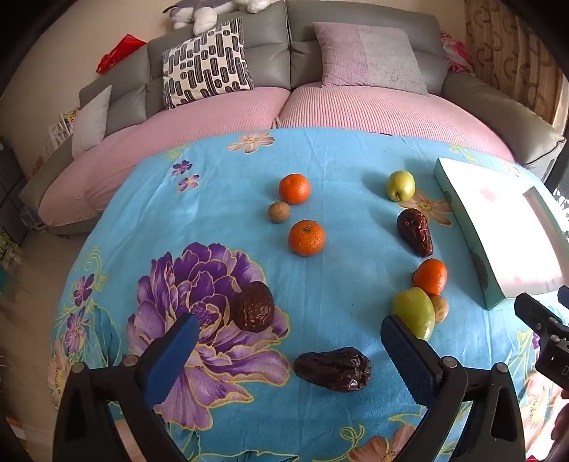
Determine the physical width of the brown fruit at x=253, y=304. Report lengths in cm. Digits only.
3.9
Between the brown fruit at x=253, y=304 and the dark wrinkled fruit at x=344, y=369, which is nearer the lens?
dark wrinkled fruit
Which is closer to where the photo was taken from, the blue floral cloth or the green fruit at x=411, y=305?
green fruit
